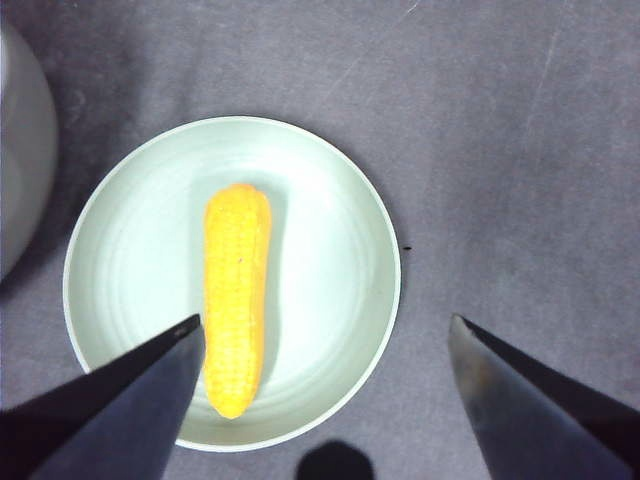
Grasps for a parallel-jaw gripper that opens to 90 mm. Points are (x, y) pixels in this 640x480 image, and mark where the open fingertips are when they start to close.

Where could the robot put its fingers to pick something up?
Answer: [[195, 297], [282, 297]]

